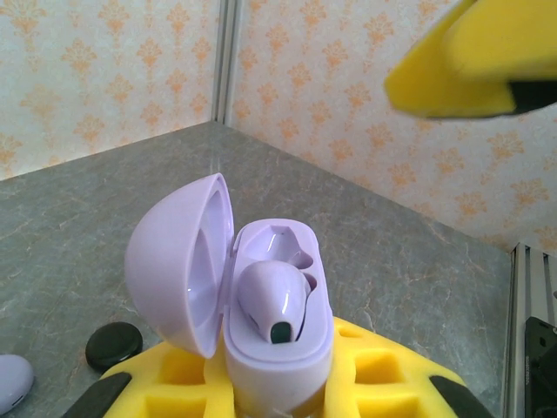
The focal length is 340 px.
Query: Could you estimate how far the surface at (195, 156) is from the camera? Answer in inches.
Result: Somewhere near 27.0 inches.
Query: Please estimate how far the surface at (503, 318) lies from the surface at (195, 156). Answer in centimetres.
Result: Around 58.1 centimetres.
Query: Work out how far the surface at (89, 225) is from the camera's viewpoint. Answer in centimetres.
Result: 46.7 centimetres or so.
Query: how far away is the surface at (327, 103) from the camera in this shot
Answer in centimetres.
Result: The surface at (327, 103) sits about 73.8 centimetres away.
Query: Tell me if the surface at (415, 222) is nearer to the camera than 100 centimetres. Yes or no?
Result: yes
